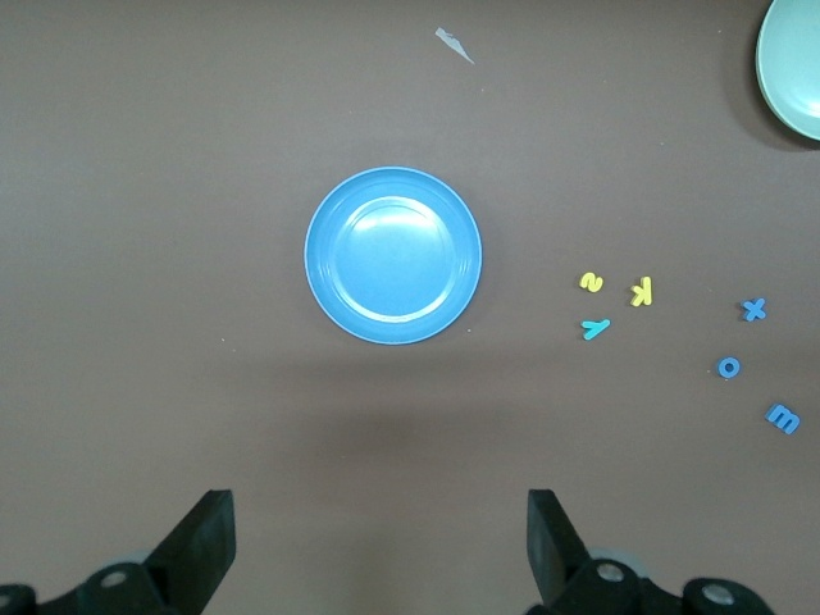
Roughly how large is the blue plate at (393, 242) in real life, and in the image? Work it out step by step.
Actual span ≈ 19.7 cm
Edge pixels: (393, 167), (393, 344)
Apparent span = 344 - 167 = 177 px
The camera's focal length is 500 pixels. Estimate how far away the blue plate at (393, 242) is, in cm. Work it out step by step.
Distance from the camera = focal length · actual span / apparent span = 500 · 19.7 / 177 = 55.6 cm
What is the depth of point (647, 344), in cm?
59.2
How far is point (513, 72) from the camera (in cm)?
55.1
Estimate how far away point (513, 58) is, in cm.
54.9
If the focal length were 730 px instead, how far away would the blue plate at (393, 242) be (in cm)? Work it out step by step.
Distance from the camera = focal length · actual span / apparent span = 730 · 19.7 / 177 = 81.2 cm
